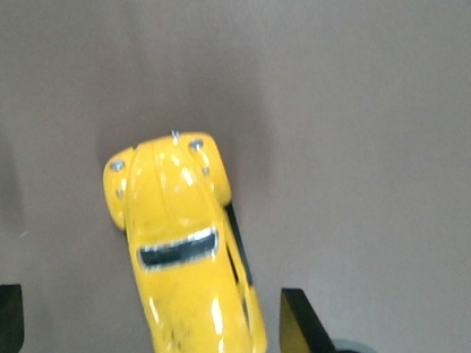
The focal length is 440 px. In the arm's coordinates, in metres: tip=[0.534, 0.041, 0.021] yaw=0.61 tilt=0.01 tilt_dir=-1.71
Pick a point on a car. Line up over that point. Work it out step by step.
Car: at (183, 255)
Where the gripper would land: (155, 296)
Offset right in the image ≈ 0.011 m
Offset up in the image ≈ 0.019 m
Image right, in the arm's axes = (cos(yaw), sin(yaw)) = (cos(0.61), sin(0.61)) = (0.820, 0.573)
Image up, in the arm's axes = (-sin(yaw), cos(yaw)) = (-0.573, 0.820)
Move = offset right · image right + offset up · image up = 0.011 · (0.820, 0.573) + 0.019 · (-0.573, 0.820) = (-0.002, 0.022) m
New position = tip + move = (0.534, 0.041) + (-0.002, 0.022) = (0.532, 0.063) m
Distance to move = √((-0.002)² + 0.022²) = 0.022 m
Lined up before the move (within 0.02 m)? 0.022 ≥ 0.02, so no
